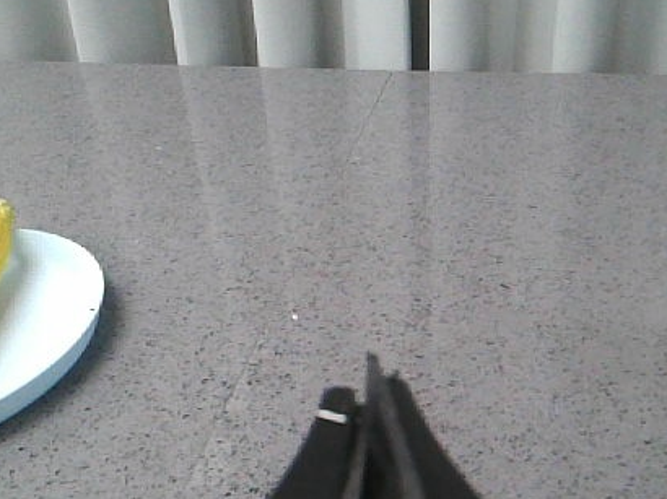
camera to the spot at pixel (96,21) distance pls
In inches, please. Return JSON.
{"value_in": 32.3}

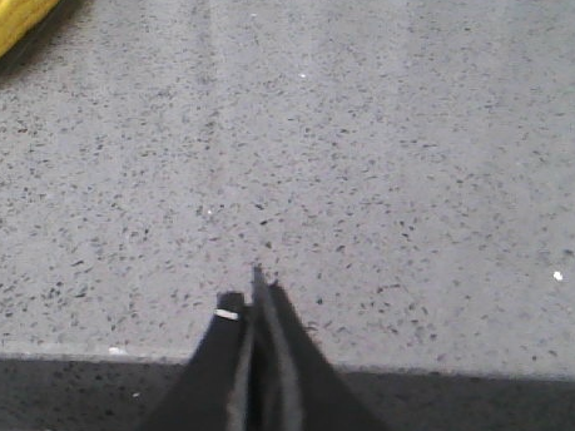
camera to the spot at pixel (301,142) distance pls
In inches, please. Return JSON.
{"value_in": 9.8}

